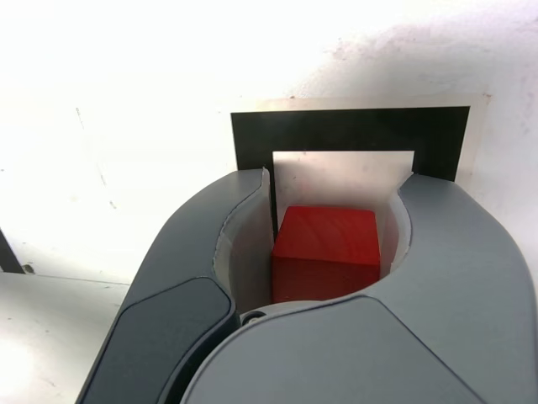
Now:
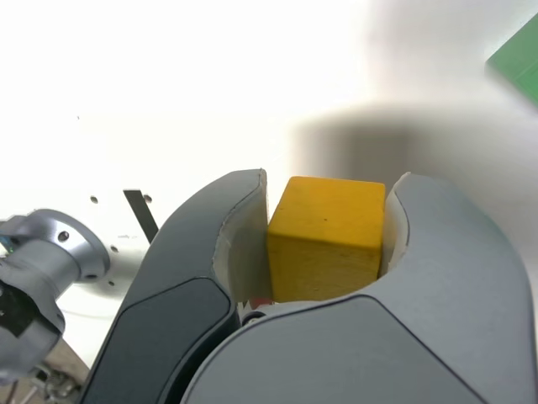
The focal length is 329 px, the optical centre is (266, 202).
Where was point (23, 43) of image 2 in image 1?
out of view
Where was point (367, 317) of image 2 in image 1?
on the gripper
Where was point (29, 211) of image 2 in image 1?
out of view
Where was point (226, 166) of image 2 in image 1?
out of view
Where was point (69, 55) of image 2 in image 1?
out of view
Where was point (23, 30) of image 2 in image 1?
out of view
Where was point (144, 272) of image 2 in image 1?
on the gripper
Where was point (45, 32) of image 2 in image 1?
out of view
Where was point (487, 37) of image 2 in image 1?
out of view
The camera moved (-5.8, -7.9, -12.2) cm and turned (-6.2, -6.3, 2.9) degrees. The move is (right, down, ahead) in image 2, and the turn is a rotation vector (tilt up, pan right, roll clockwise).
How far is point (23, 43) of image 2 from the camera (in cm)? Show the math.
In image 1: out of view, so can't triangulate
Estimated depth ≈ 24.0 cm
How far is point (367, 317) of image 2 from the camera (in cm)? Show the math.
In image 1: it moves with the camera, so can't triangulate
Estimated depth ≈ 5.8 cm
